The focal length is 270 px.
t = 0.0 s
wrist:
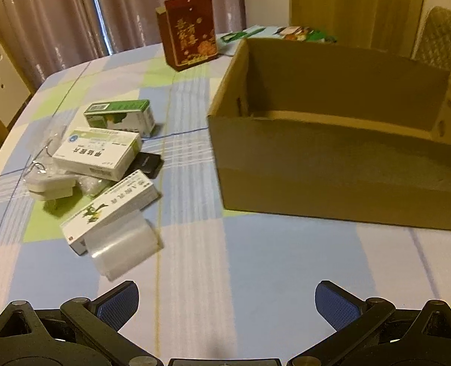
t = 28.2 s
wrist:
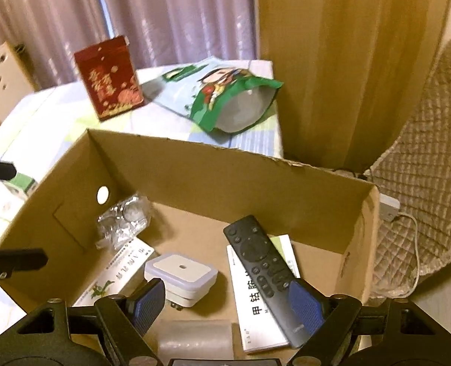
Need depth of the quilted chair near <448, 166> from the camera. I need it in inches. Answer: 17.9
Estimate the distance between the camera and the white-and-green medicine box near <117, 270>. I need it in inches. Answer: 11.2
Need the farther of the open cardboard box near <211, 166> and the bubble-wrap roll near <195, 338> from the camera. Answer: open cardboard box
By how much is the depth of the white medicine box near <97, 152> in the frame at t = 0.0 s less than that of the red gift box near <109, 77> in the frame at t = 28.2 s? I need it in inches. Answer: 5.2
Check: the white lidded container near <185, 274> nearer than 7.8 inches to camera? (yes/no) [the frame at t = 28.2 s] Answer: No
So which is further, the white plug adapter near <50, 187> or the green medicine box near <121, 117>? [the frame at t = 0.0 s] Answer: green medicine box
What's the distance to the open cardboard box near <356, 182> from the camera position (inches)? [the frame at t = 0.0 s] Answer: 9.5
